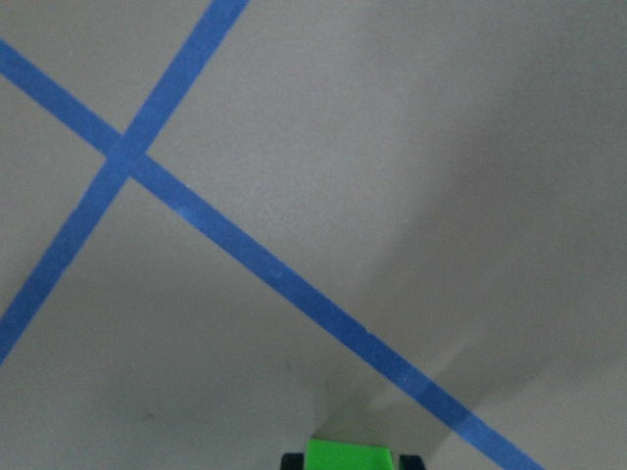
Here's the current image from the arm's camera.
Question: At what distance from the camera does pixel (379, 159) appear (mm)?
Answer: It's roughly 153 mm from the lens.

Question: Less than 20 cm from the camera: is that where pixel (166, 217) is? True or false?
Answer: True.

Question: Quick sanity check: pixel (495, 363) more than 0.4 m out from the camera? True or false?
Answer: False.

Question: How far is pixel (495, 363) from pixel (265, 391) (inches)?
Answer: Best guess: 3.3 in.

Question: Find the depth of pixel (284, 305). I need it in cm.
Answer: About 16.5 cm.

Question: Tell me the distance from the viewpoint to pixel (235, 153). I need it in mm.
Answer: Approximately 156 mm.

